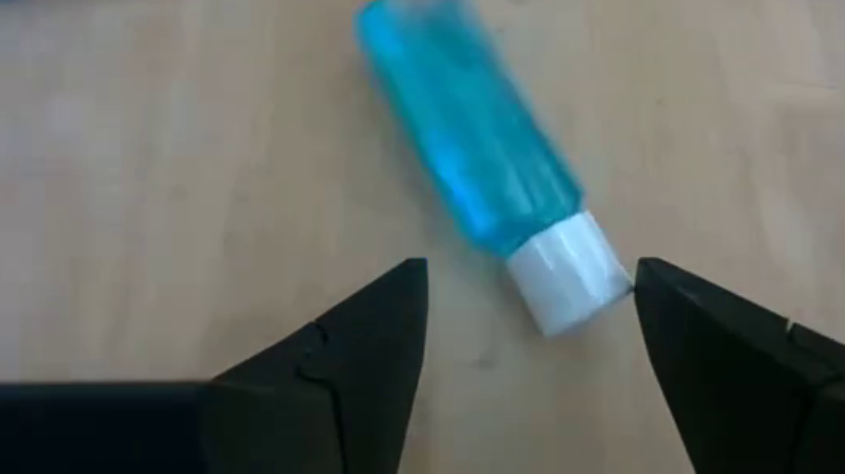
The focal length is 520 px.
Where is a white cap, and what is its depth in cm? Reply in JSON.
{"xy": [566, 268], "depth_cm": 10.7}
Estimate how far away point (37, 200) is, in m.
0.110
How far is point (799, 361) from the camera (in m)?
0.063
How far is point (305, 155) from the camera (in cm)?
12.7
